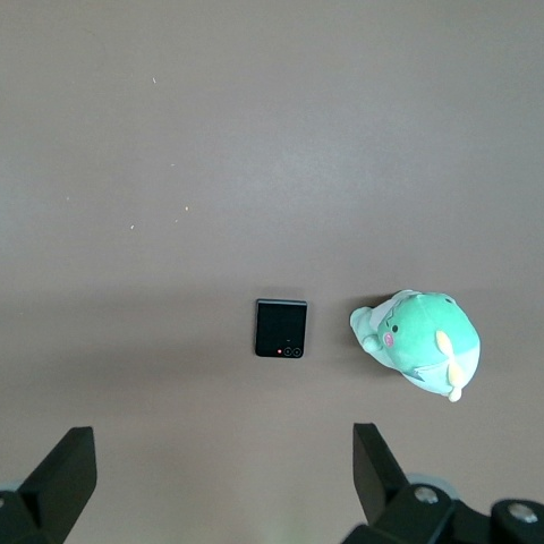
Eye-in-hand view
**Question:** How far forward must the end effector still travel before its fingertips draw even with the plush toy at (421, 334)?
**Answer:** roughly 29.6 cm

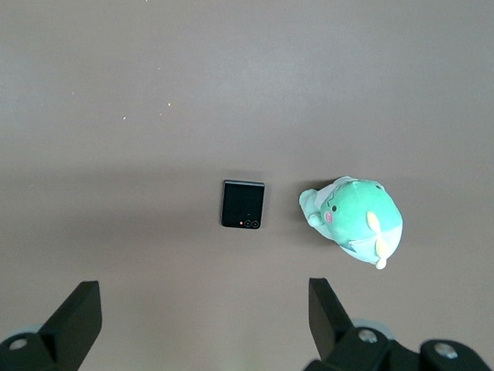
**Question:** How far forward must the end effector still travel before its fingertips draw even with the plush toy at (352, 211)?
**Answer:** roughly 29.5 cm

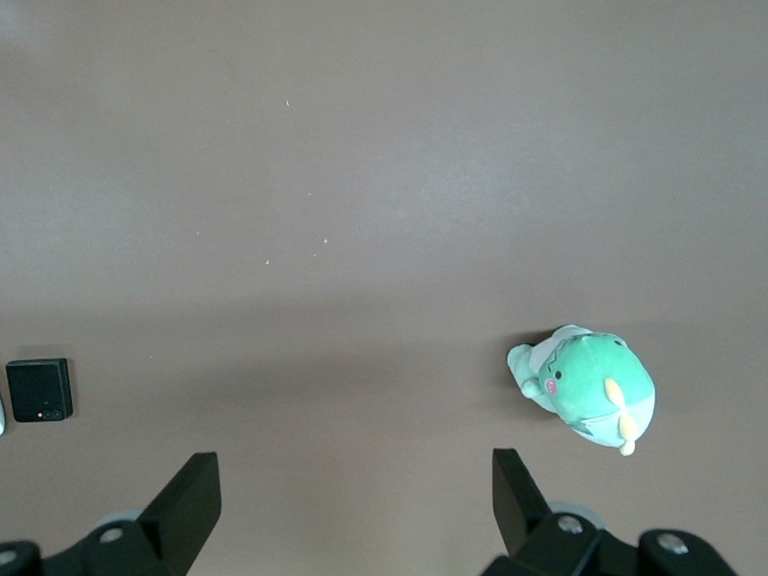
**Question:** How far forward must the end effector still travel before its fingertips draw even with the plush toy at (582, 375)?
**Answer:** roughly 27.4 cm

